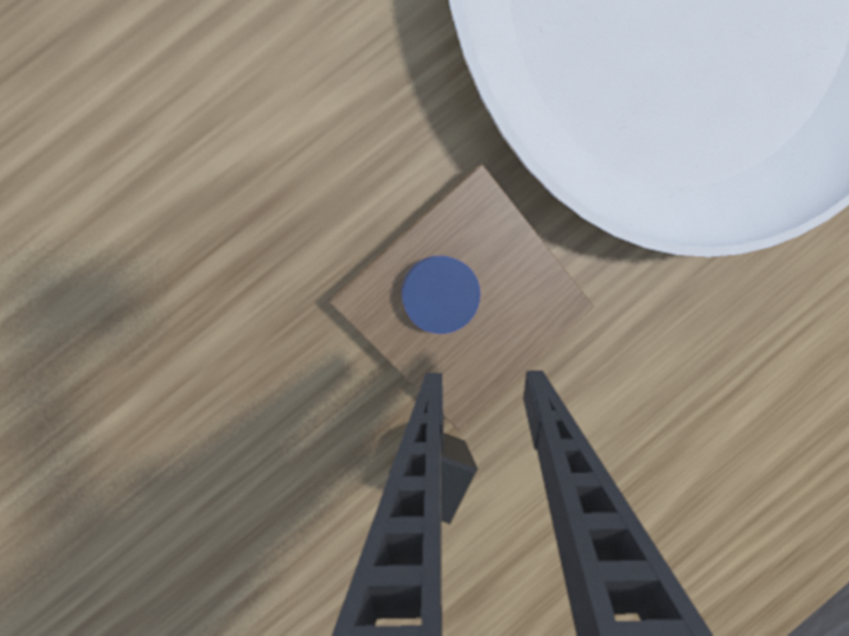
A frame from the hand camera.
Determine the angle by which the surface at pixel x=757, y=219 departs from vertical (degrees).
48°

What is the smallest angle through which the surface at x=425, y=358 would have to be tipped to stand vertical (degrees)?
90°

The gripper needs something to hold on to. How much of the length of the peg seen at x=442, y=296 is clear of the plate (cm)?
0.8 cm

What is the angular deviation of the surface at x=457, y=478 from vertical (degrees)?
90°

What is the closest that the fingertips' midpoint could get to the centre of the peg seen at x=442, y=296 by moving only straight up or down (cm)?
2.2 cm

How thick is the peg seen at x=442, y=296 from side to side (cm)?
2.9 cm

